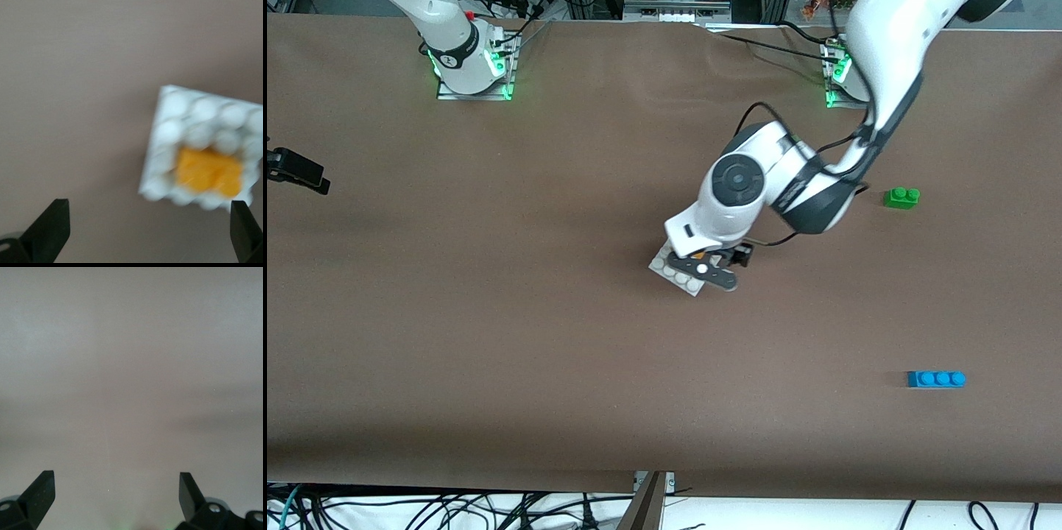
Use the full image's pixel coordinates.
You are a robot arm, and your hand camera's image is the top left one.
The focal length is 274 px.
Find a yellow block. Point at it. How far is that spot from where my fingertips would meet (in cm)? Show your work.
Where the fingertips would meet: pixel (151, 206), depth ≈ 16.4 cm
Yellow block: pixel (209, 170), depth ≈ 28.2 cm
Forward = object depth - fingertip depth = 28.2 - 16.4 = 11.8 cm
Right of the fingertips ≈ 5.2 cm
Down from the fingertips ≈ 0.8 cm
Straight-line distance = sqrt(forward^2 + right^2 + down^2) = sqrt(11.8^2 + 5.2^2 + 0.8^2) = 12.9 cm
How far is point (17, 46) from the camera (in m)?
0.295
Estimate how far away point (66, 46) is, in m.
0.297
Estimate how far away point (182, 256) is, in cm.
34.8
